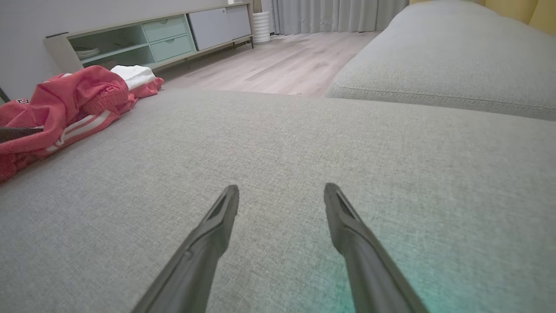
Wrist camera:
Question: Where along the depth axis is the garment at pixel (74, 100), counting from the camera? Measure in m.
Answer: 0.247 m

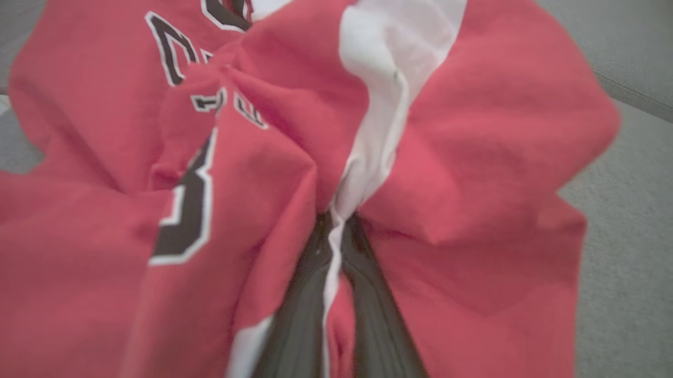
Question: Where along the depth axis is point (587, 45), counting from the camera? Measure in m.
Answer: 0.373 m

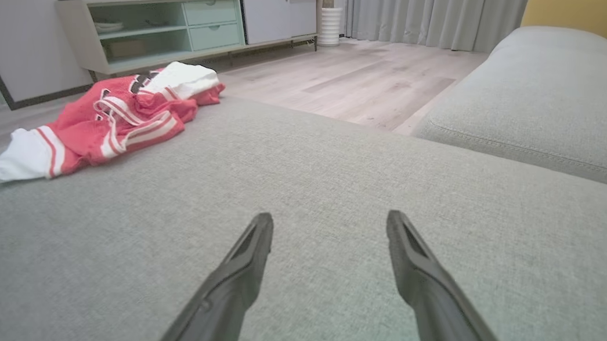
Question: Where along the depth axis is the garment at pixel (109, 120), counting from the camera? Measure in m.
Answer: 0.364 m

